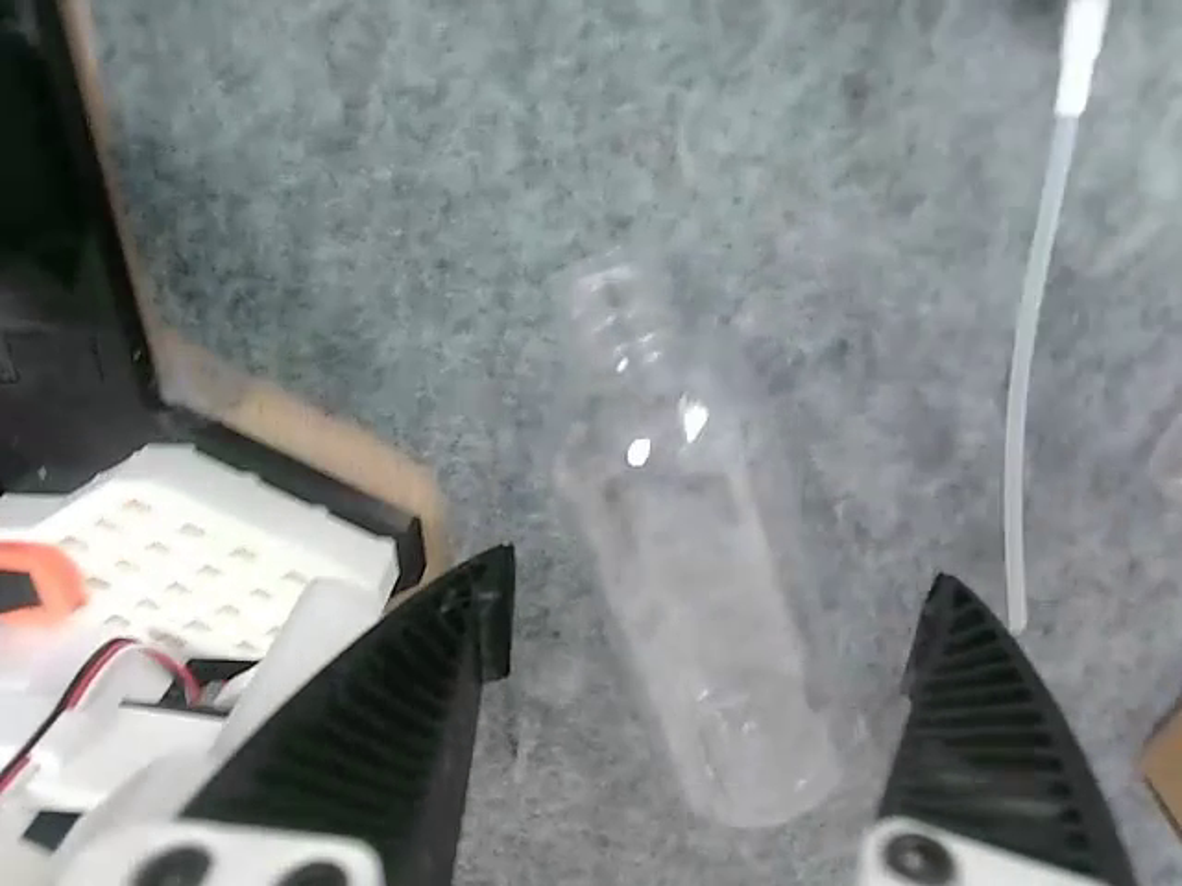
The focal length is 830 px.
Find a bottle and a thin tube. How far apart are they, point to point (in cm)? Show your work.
Bottle: at (651, 471), depth ≈ 17.6 cm
Thin tube: at (1064, 124), depth ≈ 14.3 cm
Difference across the image ≈ 9.2 cm
Depth difference = 17.6 − 14.3 = 3.3 cm
Straight-line distance = √(difference across the image² + depth difference²) = √(9.2² + 3.3²) = 9.8 cm
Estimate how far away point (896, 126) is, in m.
0.144
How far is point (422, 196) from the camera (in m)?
0.151
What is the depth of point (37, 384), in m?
0.164
